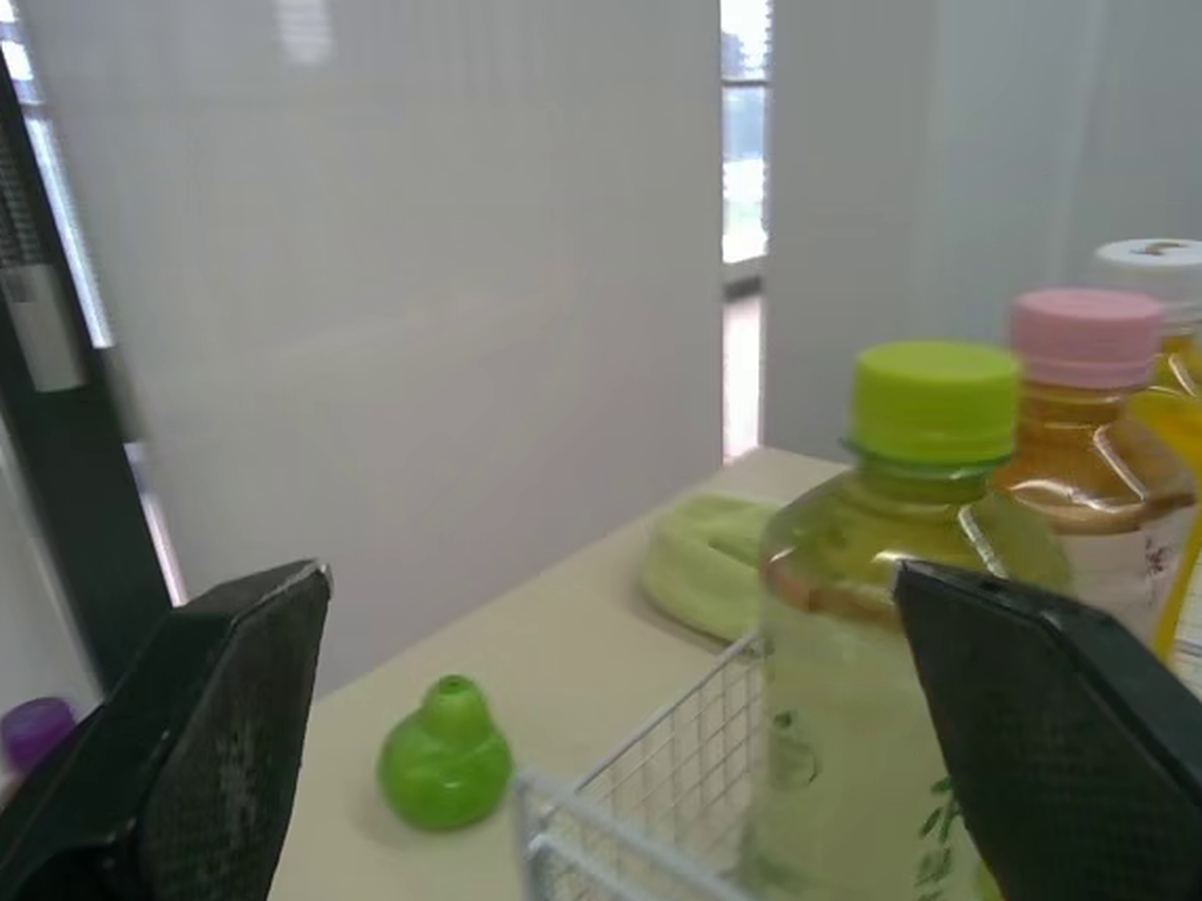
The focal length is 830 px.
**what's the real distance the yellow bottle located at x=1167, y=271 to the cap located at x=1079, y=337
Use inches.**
About 2.6 in.

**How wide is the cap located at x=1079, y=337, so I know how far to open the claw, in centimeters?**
The cap located at x=1079, y=337: about 3.1 cm.

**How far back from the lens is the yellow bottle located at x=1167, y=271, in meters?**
Roughly 0.217 m from the viewpoint.

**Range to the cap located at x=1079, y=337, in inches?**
7.1 in from the camera.

